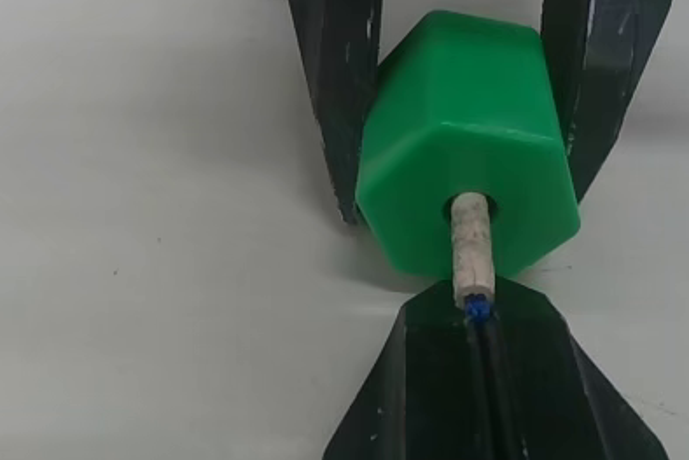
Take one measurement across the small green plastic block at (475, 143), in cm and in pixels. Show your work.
Real span: about 2.7 cm
Opposite edges: (363, 146), (562, 141)
Span in pixels = sqrt((562 - 363)^2 + (146 - 141)^2) = 199 px
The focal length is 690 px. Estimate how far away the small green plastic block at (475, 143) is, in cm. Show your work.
Depth = focal length * real span / span in pixels = 690 * 2.7 / 199 = 9.4 cm
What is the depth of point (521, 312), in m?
0.082
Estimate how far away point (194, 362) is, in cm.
9.7
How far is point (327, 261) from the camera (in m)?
0.110
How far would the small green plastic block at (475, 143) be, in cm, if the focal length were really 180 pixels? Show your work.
Depth = focal length * real span / span in pixels = 180 * 2.7 / 199 = 2.4 cm
